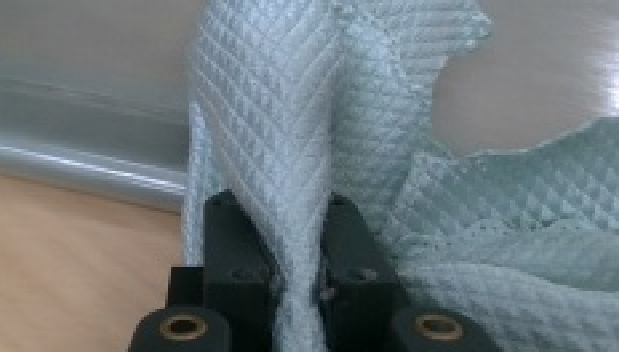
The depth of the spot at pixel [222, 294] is 8cm.
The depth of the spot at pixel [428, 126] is 12cm.
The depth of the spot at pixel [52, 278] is 11cm.
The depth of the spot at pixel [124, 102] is 13cm.
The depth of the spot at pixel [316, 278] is 8cm.
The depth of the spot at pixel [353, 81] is 11cm.
